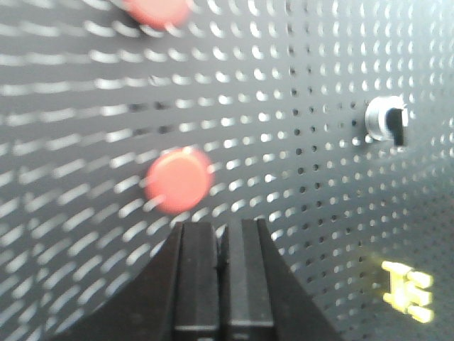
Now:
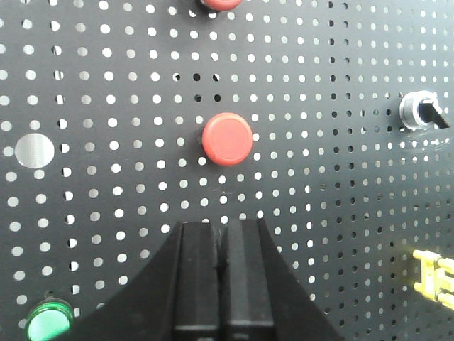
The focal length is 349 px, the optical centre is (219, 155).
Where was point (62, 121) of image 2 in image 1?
out of view
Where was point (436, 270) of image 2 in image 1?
[406, 283]
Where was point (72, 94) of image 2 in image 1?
out of view
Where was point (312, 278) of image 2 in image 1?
hidden
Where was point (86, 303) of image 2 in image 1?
out of view
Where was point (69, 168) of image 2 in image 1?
out of view
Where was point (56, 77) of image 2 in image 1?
out of view
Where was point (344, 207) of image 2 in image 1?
[311, 229]
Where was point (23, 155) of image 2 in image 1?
out of view
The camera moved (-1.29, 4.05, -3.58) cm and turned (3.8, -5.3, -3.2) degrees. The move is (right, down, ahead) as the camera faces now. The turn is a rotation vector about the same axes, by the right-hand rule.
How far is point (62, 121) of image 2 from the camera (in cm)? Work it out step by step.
Same point in image 1: out of view, so can't triangulate
Depth by eye ≈ 22.8 cm
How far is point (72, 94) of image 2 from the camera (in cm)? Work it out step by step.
Same point in image 1: out of view, so can't triangulate
Depth by eye ≈ 23.0 cm
